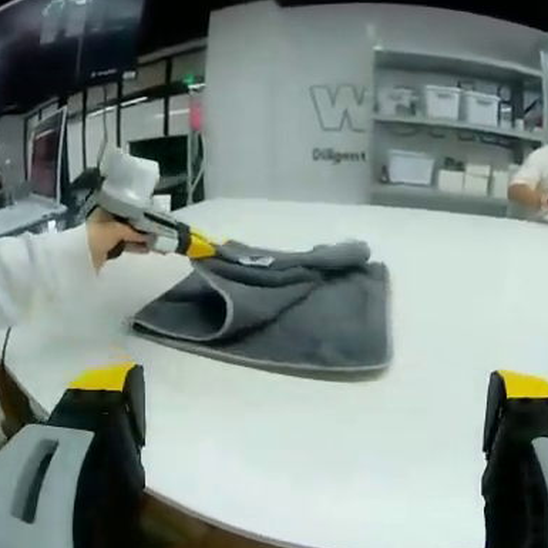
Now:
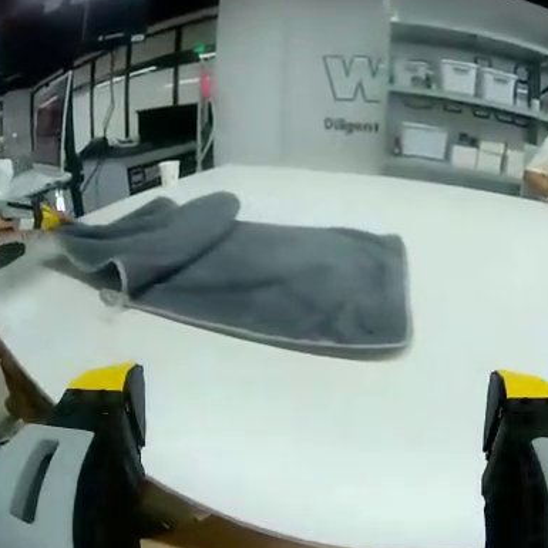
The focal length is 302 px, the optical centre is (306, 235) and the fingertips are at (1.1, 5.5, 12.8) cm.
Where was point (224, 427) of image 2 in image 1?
[216, 442]
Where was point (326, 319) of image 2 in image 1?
[310, 344]
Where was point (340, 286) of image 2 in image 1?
[324, 312]
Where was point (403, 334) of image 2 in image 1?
[384, 356]
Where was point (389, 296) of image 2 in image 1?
[370, 321]
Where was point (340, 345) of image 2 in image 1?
[323, 368]
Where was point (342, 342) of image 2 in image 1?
[324, 365]
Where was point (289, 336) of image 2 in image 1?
[275, 360]
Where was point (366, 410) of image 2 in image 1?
[348, 426]
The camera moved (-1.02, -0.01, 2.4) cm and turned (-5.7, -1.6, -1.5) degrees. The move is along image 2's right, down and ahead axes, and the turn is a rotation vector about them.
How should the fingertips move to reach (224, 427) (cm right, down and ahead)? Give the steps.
Same point in image 1: (216, 442)
Lens distortion: too large to triangulate
Estimated depth: about 19.8 cm
Right of the camera: about -6.6 cm
Down from the camera: about 15.4 cm
From the fingertips = (right, down, depth) - fingertips = (-6.6, 15.4, 19.8) - (1.1, 5.5, 12.8) = (-7.7, 9.9, 7.0) cm
Would the fingertips close on that exact spot? no
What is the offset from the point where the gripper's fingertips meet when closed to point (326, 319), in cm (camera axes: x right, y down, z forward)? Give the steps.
Same point in image 1: (310, 344)
Lens distortion: small
With the camera's turn undone = (310, 344) rotated by (5.7, 1.6, 1.5) degrees = (316, 311)
Disparity in x = 316 - 326 = -10 px
Pixels from centre = 316 - 306 = 10 px
Depth = (focal length * move right - pixels from centre * move ahead) / disparity = (302 * (-1.02) - 10 * 2.4) / (-10) = (-308.04 - 24) / (-10) = -332.04 / (-10) = 33.2 cm
Right of the camera: about 2.3 cm
Down from the camera: about 9.6 cm
From the fingertips = (right, down, depth) - fingertips = (2.3, 9.6, 33.2) - (1.1, 5.5, 12.8) = (1.2, 4.1, 20.4) cm
Would the fingertips close on that exact spot? no
